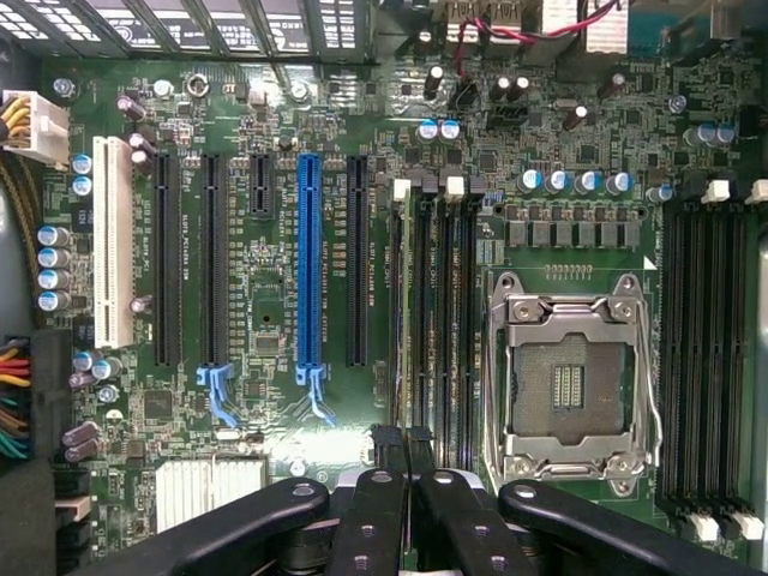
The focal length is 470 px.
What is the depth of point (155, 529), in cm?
20.8
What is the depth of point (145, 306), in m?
0.198
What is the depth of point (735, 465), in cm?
21.7
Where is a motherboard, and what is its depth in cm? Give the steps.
Pixel: (340, 255)
Opposite edges: (41, 304), (755, 305)
Apparent size = √((755 − 41)² + (305 − 304)²) = 714 px
True size ≈ 31.6 cm
Distance = focal length × true size ÷ apparent size = 470 × 31.6 ÷ 714 = 20.8 cm
